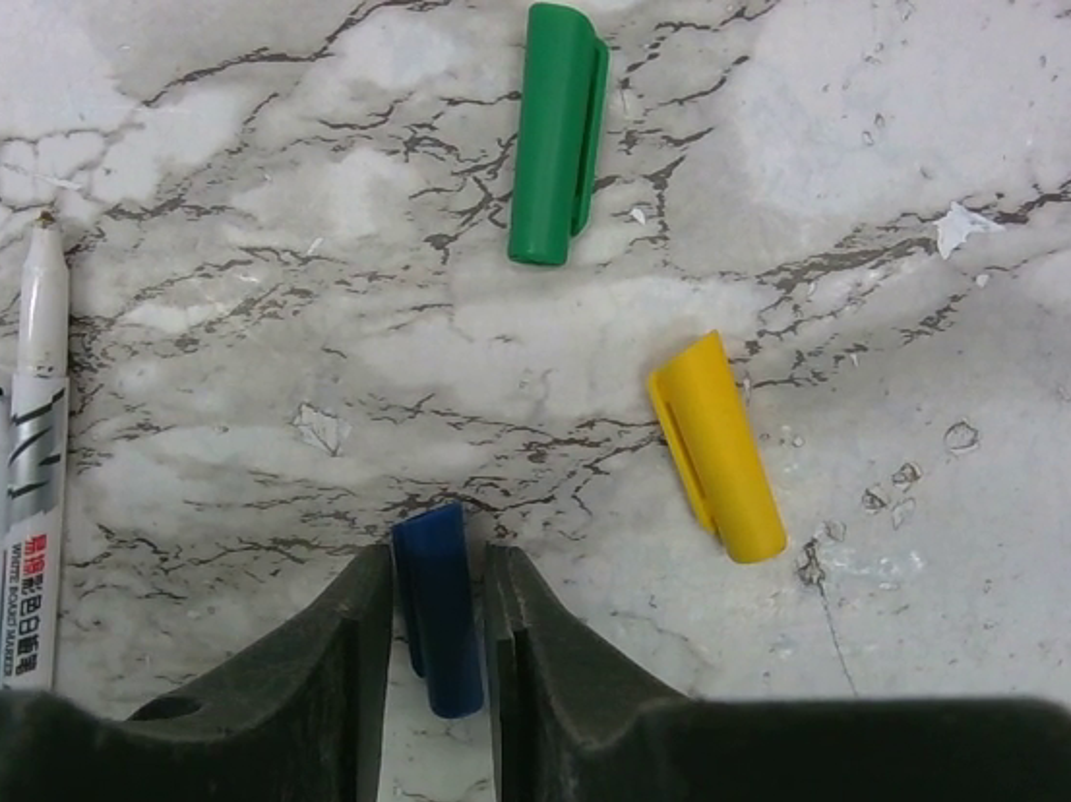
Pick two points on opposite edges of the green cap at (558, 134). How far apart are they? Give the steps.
Physical size: about 1.4 cm
Edges: (520, 131), (597, 138)
Size in pixels = sqrt((597 - 520)^2 + (138 - 131)^2) = 77 px
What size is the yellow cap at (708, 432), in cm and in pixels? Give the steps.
Physical size: about 4.0 cm
Edges: (680, 353), (755, 561)
Size in pixels = sqrt((755 - 680)^2 + (561 - 353)^2) = 221 px
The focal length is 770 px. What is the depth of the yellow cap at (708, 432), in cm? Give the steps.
Depth = focal length * physical size / size in pixels = 770 * 4.0 / 221 = 13.9 cm
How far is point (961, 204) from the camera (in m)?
0.133
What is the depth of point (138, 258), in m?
0.149
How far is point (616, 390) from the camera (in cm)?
14.4
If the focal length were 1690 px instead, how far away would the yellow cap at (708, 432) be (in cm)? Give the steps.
Depth = focal length * physical size / size in pixels = 1690 * 4.0 / 221 = 30.6 cm
